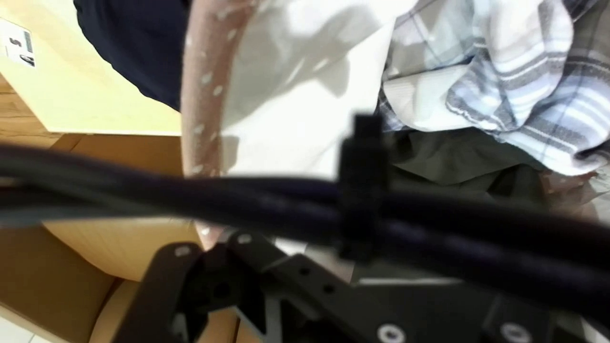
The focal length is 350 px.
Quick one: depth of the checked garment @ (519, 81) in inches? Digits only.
8
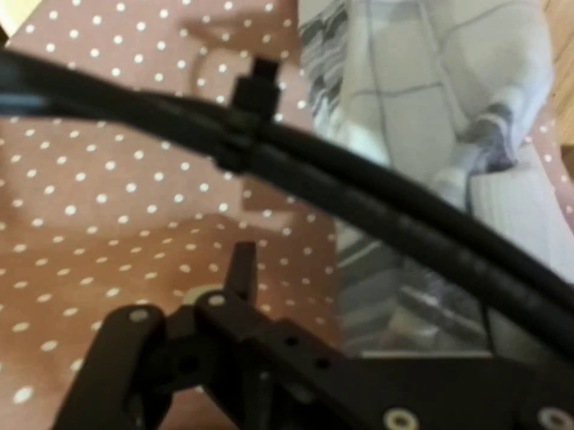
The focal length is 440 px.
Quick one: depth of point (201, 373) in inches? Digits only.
5
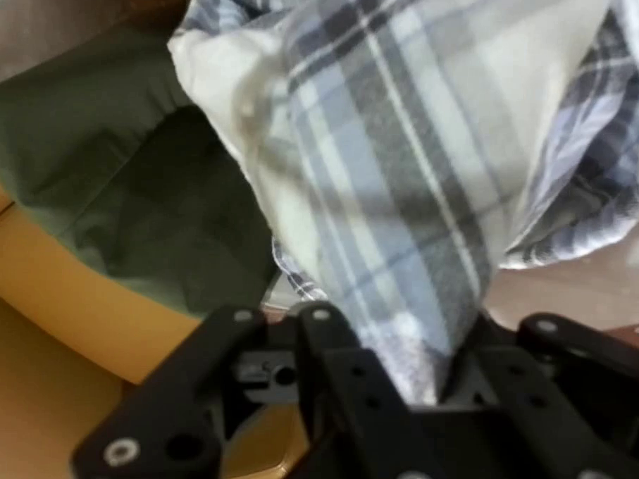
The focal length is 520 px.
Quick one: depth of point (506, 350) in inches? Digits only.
4
